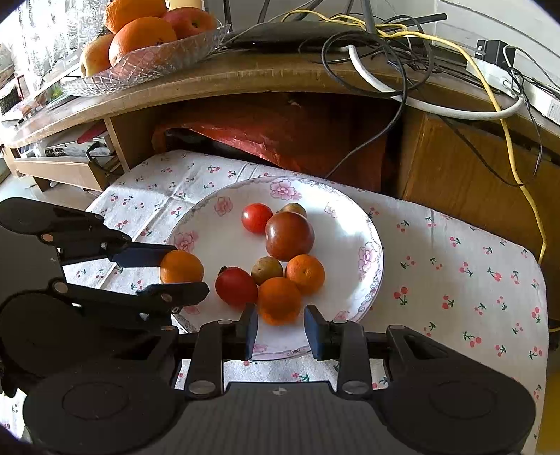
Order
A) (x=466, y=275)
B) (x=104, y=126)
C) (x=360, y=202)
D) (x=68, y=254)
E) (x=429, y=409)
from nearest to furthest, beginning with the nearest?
(x=429, y=409) < (x=68, y=254) < (x=466, y=275) < (x=360, y=202) < (x=104, y=126)

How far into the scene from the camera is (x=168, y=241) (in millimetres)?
218

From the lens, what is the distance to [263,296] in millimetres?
178

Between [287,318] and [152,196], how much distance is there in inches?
9.72

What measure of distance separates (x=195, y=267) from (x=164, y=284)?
3.5 cm

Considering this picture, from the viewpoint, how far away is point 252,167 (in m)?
0.32

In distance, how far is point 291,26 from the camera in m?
0.31

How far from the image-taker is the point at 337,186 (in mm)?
284

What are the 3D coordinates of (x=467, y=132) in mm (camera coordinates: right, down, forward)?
(168, -90, 181)

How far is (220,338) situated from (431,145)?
0.24m

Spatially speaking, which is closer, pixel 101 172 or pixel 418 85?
pixel 418 85

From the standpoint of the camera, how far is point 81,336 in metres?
0.07

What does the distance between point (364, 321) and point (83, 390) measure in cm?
19.3

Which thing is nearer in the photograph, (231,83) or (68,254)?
(68,254)

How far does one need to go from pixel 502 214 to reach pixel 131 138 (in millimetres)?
515

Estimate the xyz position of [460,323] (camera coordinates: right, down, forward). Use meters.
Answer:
(0.154, 0.079, 0.173)

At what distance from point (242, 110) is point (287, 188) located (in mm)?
166

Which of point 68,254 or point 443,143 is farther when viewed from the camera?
point 443,143

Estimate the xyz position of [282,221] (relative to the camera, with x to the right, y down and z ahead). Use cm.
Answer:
(0.2, -0.5, 21.2)

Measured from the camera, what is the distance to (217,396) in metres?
0.05

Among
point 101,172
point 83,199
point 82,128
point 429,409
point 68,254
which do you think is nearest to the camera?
point 429,409

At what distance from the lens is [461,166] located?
209 millimetres

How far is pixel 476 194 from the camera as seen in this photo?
0.717 ft
